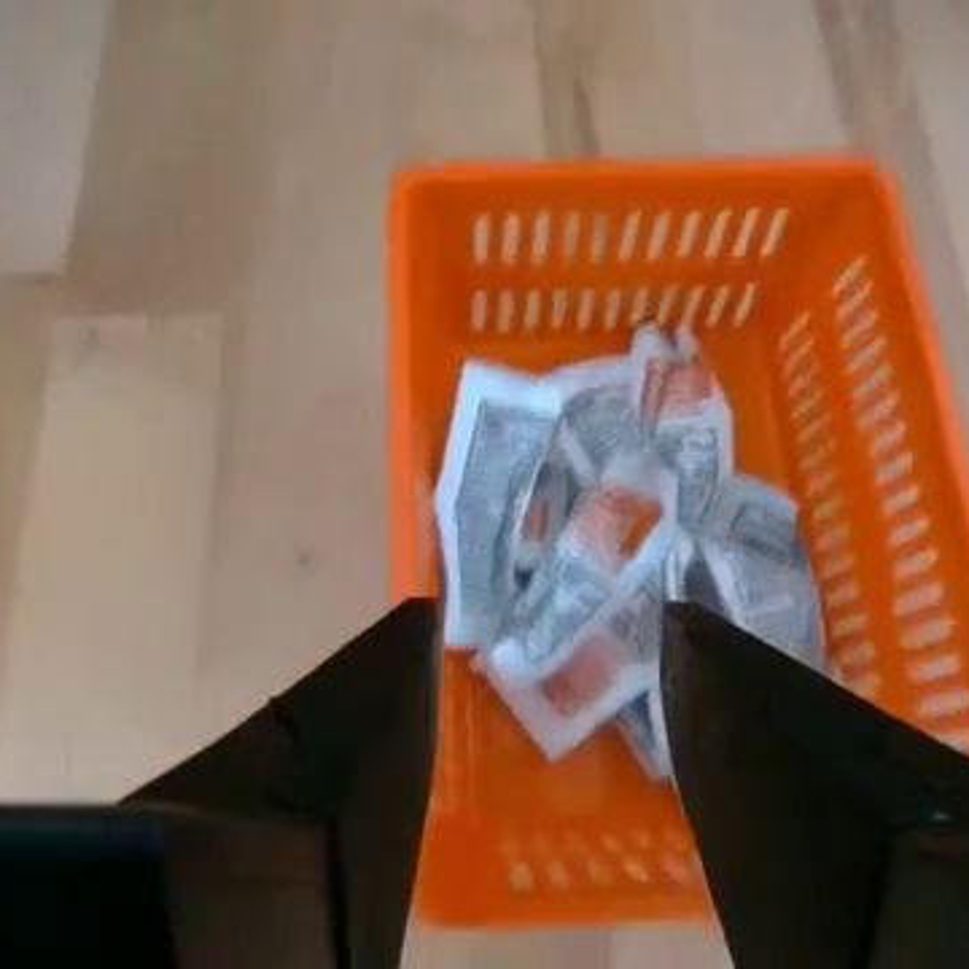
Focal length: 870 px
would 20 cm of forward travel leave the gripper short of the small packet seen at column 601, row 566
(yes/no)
no
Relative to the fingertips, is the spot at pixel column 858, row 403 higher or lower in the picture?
higher
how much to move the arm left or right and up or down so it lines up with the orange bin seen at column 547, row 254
1.3 cm right / 3.8 cm up
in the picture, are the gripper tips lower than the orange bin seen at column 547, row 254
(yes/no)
yes
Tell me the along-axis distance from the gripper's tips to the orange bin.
12.0 cm
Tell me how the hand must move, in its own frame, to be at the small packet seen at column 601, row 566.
2.3 cm right / 2.7 cm down / 8.2 cm forward
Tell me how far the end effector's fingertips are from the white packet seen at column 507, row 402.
8.7 cm
